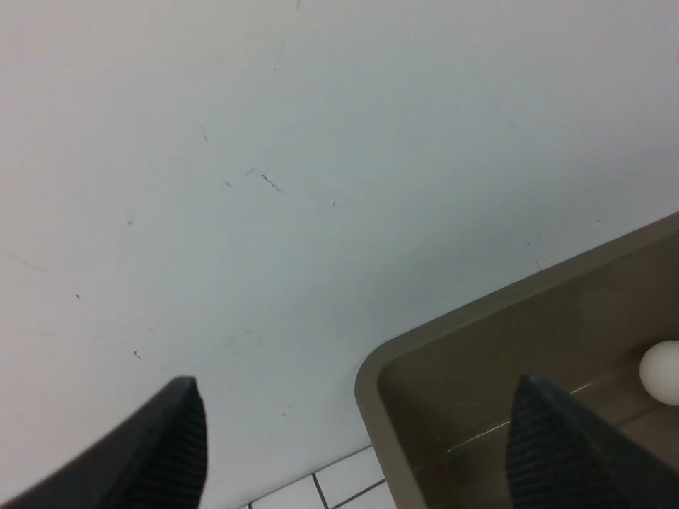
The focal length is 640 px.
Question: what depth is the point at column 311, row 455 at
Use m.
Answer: around 0.401 m

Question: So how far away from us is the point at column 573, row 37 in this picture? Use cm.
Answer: around 28.1 cm

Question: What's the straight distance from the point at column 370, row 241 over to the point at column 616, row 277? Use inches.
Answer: around 6.3 in

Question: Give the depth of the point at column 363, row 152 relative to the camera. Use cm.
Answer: around 27.5 cm

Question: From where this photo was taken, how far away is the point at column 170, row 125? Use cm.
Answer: around 23.8 cm

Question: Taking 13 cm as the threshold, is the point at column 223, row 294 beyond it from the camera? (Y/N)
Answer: Y

